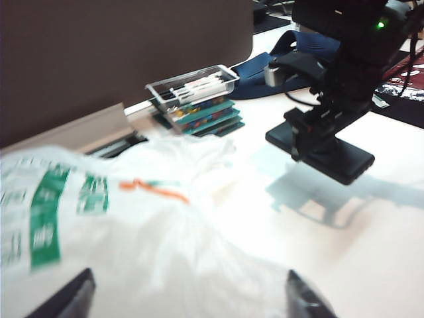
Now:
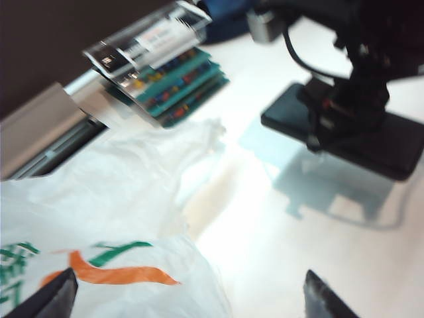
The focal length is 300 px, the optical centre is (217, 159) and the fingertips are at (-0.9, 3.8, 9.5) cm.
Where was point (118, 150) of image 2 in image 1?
[160, 146]
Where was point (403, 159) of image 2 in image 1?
[348, 169]
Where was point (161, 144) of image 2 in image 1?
[191, 145]
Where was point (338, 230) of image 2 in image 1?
[304, 223]
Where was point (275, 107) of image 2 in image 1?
[276, 129]
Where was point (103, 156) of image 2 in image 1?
[148, 150]
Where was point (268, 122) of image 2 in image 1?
[270, 139]
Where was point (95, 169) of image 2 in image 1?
[141, 157]
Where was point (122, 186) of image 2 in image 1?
[158, 170]
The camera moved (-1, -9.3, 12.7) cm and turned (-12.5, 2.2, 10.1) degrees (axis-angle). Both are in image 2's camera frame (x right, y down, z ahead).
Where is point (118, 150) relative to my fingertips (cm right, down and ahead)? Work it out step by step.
In image 1: (160, 146)
Lens distortion: small
Without the rotation = (160, 146) rotated by (12.5, -2.2, -10.1) degrees = (139, 91)
Disparity in y = 91 - 150 = -59 px
Pixels from centre = 91 - 159 = -68 px
Depth = (focal length * move down - pixels from centre * move ahead) / disparity = (300 * (-9.3) - (-68) * 12.7) / (-59) = (-2790 - (-863.6)) / (-59) = -1926.4 / (-59) = 32.7 cm
Right of the camera = (x - centre x) * depth / focal length = (118 - 217) * 32.7 / 300 = -10.8 cm
Down from the camera = (y - centre y) * depth / focal length = (150 - 159) * 32.7 / 300 = -1.0 cm
From the fingertips = (right, down, depth) - fingertips = (-10.8, -1.0, 32.7) - (-0.9, 3.8, 9.5) = (-9.9, -4.8, 23.2) cm
Between the fingers? no
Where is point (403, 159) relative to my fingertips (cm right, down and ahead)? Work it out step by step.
In image 1: (348, 169)
Lens distortion: small
Without the rotation = (348, 169) rotated by (12.5, -2.2, -10.1) degrees = (332, 81)
Disparity in y = 81 - 159 = -78 px
Pixels from centre = 81 - 159 = -78 px
Depth = (focal length * move down - pixels from centre * move ahead) / disparity = (300 * (-9.3) - (-78) * 12.7) / (-78) = (-2790 - (-990.6)) / (-78) = -1799.4 / (-78) = 23.1 cm
Right of the camera = (x - centre x) * depth / focal length = (403 - 217) * 23.1 / 300 = 14.3 cm
Down from the camera = (y - centre y) * depth / focal length = (159 - 159) * 23.1 / 300 = 0.0 cm
From the fingertips = (right, down, depth) - fingertips = (14.3, 0.0, 23.1) - (-0.9, 3.8, 9.5) = (15.2, -3.8, 13.6) cm
Between the fingers? no
